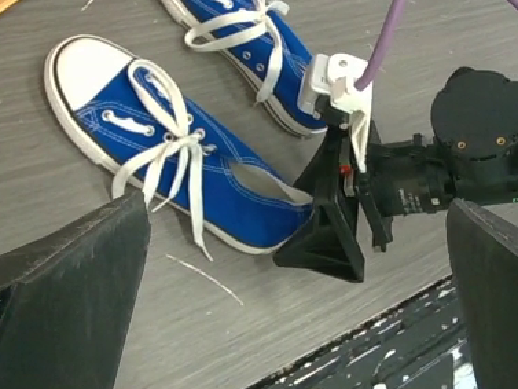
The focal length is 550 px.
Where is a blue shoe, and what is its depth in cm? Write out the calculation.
Location: (118, 107)
Endpoints: (48, 55), (273, 249)
Span in the image = sqrt((273 - 48)^2 + (249 - 55)^2) = 297 px
Actual span: about 24.3 cm
Depth = focal length * actual span / span in the image = 550 * 24.3 / 297 = 45.0 cm
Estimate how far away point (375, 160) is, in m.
0.399
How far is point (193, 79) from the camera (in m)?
0.522
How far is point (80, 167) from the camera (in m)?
0.450
